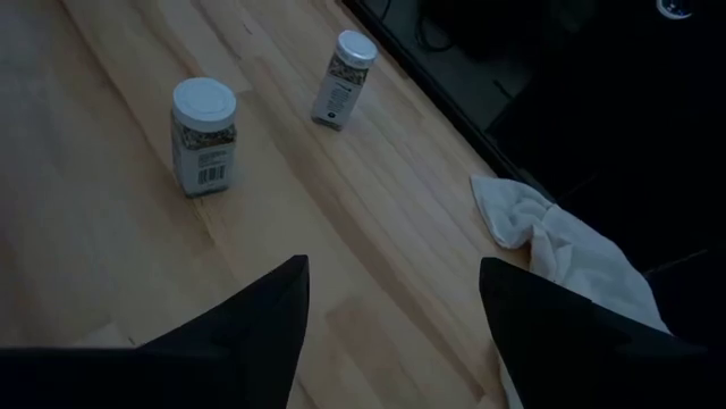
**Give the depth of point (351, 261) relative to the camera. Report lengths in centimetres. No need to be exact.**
roughly 38 cm

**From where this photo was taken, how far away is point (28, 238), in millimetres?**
roughly 282 mm

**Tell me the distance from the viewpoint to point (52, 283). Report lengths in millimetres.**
roughly 273 mm

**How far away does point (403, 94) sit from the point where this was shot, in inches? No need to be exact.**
roughly 22 in

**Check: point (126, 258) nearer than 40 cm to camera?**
yes

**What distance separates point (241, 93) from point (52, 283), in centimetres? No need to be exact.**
roughly 27 cm

